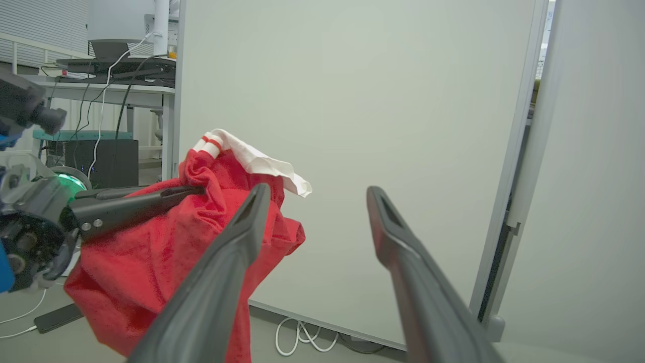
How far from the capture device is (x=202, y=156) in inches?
6.82

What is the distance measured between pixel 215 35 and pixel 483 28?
72.4 cm

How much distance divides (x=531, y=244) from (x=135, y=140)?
236.9 centimetres

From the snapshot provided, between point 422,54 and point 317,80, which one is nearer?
point 422,54

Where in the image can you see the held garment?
[151,267]

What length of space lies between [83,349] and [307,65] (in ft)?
3.33

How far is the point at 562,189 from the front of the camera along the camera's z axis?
551 millimetres

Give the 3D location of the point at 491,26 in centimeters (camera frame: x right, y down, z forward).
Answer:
(39.3, -35.3, 54.7)

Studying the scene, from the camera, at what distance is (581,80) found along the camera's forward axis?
20.03 inches

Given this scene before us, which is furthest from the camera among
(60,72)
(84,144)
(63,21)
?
(63,21)

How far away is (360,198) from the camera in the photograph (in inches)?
27.15

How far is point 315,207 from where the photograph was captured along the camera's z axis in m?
0.73

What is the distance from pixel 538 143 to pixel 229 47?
0.86 metres

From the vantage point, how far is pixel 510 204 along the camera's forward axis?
604mm

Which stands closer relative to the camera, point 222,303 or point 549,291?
point 222,303

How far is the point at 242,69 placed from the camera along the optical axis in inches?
28.79

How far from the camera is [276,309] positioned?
81.7 centimetres

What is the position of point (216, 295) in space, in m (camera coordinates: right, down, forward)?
(-0.027, 0.030, 0.063)
